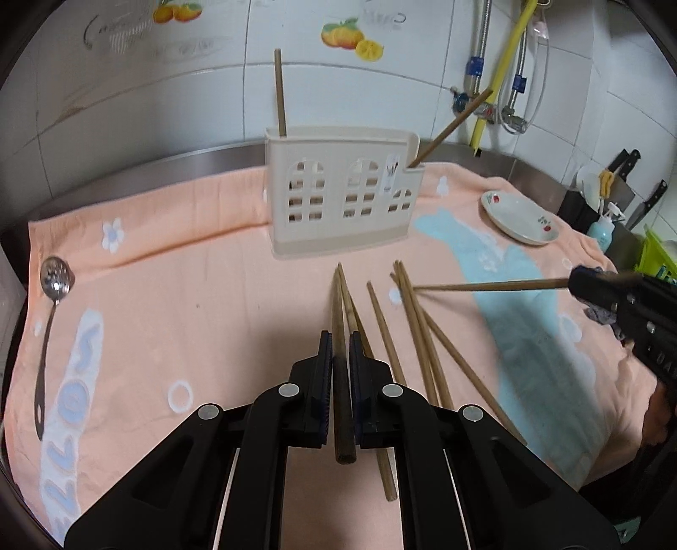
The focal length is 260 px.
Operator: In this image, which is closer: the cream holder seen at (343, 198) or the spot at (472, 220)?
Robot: Pretty sure it's the cream holder seen at (343, 198).
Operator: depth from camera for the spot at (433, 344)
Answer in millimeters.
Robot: 231 mm or so.
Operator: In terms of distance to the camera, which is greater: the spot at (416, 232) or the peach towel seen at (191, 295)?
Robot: The spot at (416, 232), it's more distant.
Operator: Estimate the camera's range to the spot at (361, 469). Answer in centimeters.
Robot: Maybe 14.5 cm.
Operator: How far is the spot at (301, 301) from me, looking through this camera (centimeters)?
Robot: Its depth is about 25.8 cm.
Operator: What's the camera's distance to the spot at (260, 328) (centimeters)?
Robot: 22.8 cm or so.
